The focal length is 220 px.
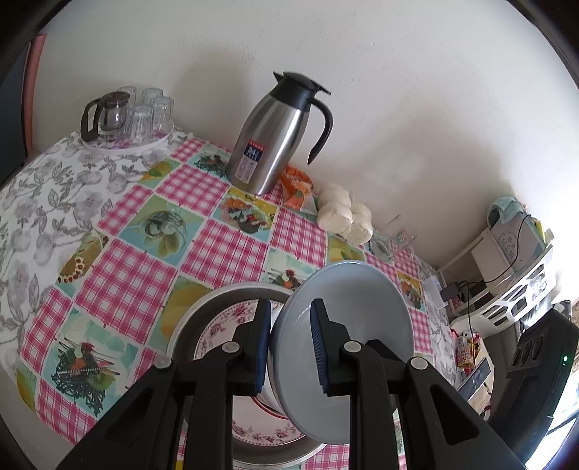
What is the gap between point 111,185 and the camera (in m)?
0.313

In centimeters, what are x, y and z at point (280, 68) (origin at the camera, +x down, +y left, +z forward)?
(-44.1, 2.0, 41.0)

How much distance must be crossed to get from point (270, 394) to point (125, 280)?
0.247 m

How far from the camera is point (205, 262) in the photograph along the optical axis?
33.1cm

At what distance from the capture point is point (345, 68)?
1.283 feet

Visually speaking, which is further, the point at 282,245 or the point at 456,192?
the point at 456,192

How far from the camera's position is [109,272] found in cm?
23.8

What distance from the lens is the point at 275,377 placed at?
0.097m

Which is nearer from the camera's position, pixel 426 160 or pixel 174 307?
pixel 174 307

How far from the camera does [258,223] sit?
43.7 cm

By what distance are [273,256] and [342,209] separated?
196 mm

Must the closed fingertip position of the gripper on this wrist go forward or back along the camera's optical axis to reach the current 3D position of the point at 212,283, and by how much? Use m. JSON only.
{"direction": "forward", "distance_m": 0.185}

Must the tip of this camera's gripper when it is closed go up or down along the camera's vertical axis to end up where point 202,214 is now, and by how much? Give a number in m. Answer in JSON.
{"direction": "up", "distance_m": 0.097}

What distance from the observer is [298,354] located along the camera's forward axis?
0.127m

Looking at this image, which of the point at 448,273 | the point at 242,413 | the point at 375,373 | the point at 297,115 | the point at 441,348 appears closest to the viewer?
the point at 375,373

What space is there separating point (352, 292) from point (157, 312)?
0.809 feet

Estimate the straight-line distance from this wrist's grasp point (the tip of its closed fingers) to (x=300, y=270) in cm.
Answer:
28.5

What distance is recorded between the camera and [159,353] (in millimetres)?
219

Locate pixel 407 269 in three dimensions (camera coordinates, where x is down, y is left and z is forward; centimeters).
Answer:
(6.5, -36.7, 61.6)

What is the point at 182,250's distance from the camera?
1.057 feet

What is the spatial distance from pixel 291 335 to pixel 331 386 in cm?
6.5

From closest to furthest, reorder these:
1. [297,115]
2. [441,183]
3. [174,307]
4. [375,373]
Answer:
[375,373] → [174,307] → [297,115] → [441,183]

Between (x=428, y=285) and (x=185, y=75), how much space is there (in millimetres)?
976

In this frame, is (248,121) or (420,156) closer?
(248,121)

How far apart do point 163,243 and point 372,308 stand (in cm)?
30.9

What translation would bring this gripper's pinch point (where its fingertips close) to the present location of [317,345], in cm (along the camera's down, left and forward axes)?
(1.0, -1.4, -3.5)

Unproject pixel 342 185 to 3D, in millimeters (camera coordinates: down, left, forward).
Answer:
(-187, -159, 626)
